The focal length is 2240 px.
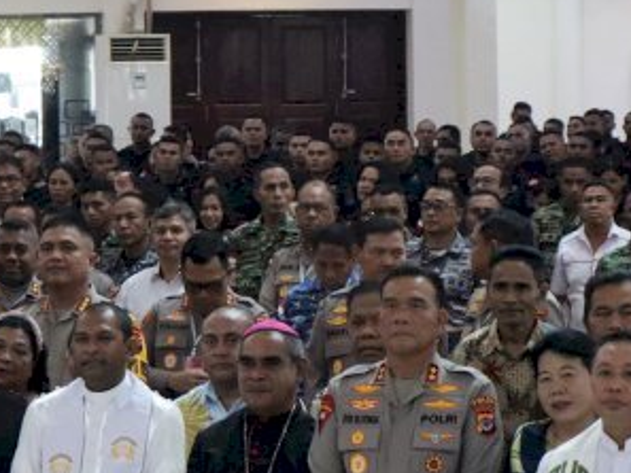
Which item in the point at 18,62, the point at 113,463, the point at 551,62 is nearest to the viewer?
the point at 113,463

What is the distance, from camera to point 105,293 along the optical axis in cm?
934

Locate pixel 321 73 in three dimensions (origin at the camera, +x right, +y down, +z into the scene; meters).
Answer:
(0.06, -1.51, 20.75)

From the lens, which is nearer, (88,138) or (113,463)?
(113,463)

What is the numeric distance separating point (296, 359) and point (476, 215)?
15.9 feet

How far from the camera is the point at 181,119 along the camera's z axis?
809 inches

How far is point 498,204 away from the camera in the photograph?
11.4m

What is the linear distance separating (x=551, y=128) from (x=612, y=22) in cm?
783

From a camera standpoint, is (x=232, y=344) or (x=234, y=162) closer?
(x=232, y=344)

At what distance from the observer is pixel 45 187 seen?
1338 cm

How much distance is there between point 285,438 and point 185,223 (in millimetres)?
3271

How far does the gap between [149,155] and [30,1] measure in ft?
15.4

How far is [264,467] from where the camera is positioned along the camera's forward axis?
633cm

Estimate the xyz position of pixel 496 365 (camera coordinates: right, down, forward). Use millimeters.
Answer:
(567, 407, 7066)

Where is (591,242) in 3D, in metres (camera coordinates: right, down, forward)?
(1.31, 0.03, 10.70)

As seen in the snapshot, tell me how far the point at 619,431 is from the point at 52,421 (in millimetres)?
1633

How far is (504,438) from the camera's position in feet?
21.0

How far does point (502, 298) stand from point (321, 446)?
1067 mm

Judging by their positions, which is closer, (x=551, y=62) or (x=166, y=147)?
(x=166, y=147)

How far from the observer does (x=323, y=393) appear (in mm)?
6446

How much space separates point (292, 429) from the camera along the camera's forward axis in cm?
640

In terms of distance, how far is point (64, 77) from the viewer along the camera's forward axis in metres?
19.9

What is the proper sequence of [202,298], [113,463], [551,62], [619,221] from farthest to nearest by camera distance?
1. [551,62]
2. [619,221]
3. [202,298]
4. [113,463]
